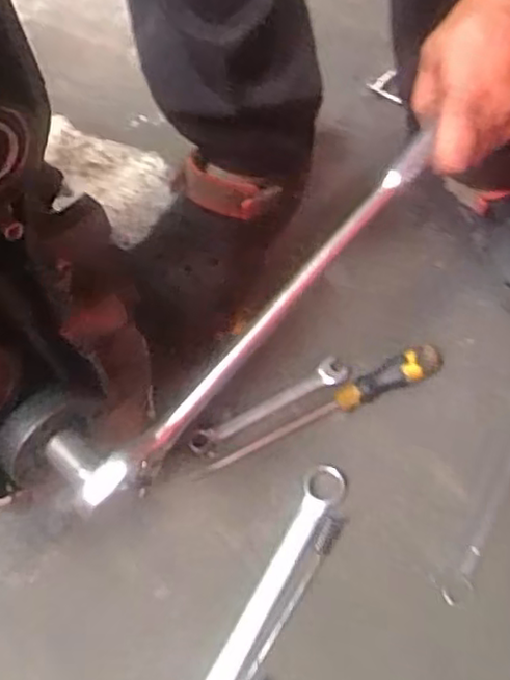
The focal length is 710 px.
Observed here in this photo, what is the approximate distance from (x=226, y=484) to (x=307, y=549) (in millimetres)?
94

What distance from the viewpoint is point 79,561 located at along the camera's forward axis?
2.068 feet

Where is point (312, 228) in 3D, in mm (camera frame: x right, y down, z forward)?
(61, -119, 751)

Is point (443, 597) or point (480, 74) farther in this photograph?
point (443, 597)

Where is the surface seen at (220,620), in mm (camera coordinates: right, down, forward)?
(-28, 235, 594)

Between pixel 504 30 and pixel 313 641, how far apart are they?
1.553ft

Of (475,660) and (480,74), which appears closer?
(480,74)

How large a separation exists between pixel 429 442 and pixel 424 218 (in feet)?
0.81

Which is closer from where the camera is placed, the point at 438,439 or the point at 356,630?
the point at 356,630

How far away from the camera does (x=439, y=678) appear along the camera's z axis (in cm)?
55.7

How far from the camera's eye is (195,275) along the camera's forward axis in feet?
2.27

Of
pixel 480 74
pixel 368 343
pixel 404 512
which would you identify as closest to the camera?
pixel 480 74

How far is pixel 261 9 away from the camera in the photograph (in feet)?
1.92

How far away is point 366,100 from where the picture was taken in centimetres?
80.9

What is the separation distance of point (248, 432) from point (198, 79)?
31.8 centimetres

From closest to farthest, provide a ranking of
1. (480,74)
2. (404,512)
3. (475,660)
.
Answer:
(480,74)
(475,660)
(404,512)

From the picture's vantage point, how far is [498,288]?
2.242 feet

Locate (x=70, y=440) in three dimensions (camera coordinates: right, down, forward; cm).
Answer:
(-11.4, 6.2, 44.4)

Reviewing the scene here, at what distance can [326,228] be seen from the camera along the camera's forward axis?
74.8 cm

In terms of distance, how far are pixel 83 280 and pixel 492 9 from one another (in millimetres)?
305

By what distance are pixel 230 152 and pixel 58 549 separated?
39.5cm

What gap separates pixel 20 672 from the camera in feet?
1.97

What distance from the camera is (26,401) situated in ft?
1.41
